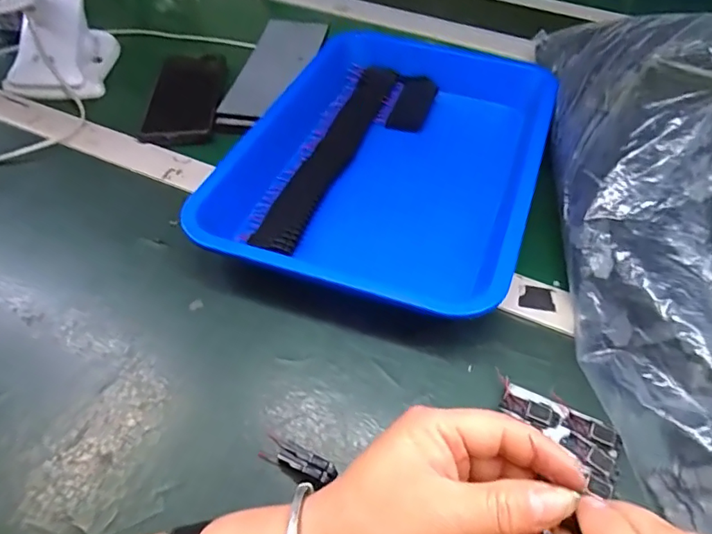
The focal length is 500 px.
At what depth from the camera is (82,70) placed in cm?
61.1

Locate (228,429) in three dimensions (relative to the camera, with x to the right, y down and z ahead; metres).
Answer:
(-0.084, 0.108, 0.345)

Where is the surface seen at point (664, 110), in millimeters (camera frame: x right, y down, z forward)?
(237, -121, 366)

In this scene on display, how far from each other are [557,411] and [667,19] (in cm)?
39.9

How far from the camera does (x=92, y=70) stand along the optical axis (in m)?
0.622

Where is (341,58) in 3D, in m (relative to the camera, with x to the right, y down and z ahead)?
(-0.015, -0.239, 0.578)

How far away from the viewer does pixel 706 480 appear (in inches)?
11.92

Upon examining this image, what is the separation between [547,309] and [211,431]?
267 millimetres

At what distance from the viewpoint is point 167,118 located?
1.854 feet

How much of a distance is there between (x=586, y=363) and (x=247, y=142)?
1.113 feet

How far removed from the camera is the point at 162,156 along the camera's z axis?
529 mm

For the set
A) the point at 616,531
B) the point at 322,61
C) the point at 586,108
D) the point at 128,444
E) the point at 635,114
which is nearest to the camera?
the point at 616,531

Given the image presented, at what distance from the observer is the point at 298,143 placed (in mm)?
524

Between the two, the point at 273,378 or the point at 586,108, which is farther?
the point at 586,108

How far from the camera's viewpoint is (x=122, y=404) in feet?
1.186

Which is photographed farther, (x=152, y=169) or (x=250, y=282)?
(x=152, y=169)

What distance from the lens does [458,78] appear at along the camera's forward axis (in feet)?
1.953

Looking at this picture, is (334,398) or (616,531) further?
(334,398)

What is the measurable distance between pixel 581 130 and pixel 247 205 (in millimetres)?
306

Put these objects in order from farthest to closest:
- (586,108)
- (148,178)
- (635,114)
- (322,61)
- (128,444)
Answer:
(322,61) > (148,178) > (586,108) > (635,114) > (128,444)

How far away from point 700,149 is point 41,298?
20.66 inches

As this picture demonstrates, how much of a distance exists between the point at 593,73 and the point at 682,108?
0.122 metres

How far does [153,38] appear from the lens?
0.669 metres
